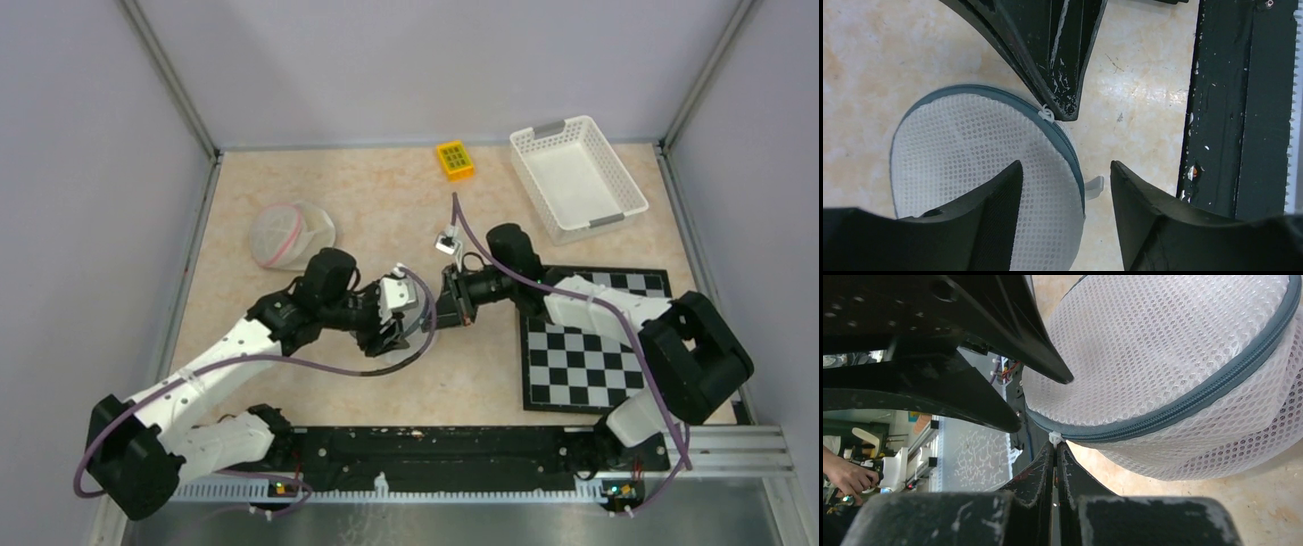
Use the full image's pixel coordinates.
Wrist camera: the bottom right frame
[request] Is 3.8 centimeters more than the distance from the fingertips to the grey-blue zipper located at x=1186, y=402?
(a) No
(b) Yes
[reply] a
